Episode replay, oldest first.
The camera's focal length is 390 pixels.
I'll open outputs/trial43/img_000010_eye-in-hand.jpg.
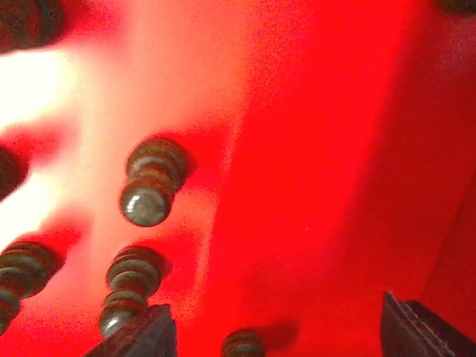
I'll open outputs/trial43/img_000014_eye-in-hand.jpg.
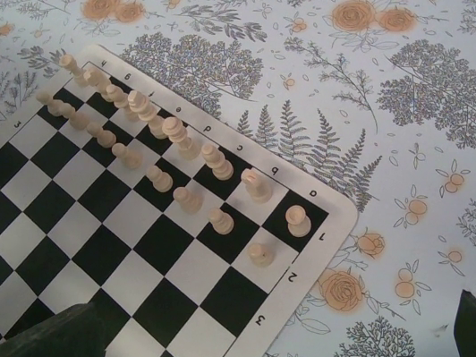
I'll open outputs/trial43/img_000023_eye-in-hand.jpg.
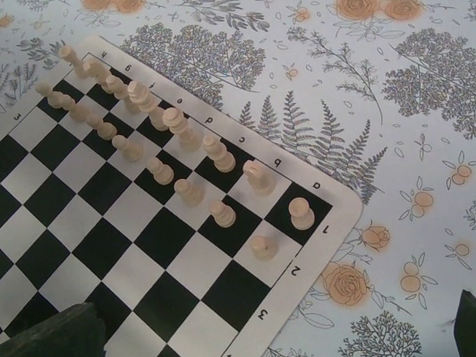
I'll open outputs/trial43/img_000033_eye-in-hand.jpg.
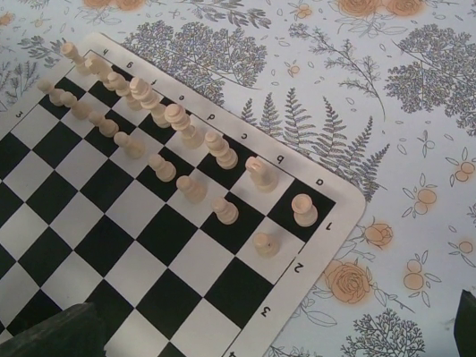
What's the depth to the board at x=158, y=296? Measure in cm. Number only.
28.7
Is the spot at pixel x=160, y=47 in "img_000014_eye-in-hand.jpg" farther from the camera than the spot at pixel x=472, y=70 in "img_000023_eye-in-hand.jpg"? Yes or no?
yes
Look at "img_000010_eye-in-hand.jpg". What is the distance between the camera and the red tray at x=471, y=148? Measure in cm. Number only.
11.0
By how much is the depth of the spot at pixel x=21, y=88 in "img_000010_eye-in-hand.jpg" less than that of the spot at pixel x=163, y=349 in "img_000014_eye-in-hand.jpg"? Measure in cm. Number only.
18.0
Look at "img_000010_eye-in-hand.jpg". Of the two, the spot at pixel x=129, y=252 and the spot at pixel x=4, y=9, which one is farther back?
spot at pixel x=129, y=252
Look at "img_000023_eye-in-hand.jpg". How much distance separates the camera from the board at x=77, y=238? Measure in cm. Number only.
32.7
